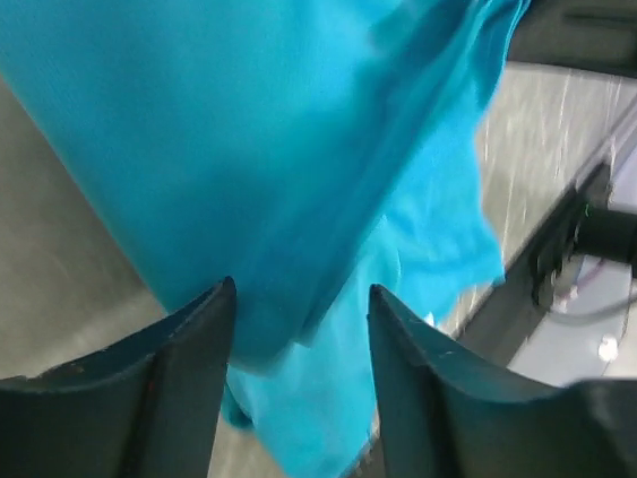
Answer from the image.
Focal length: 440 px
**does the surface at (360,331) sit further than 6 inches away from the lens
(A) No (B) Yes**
(B) Yes

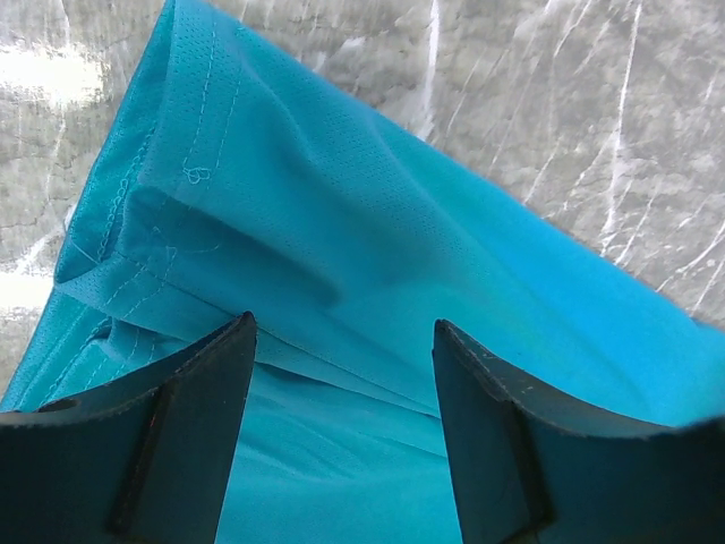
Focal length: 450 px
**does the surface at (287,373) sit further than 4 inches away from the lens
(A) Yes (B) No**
(A) Yes

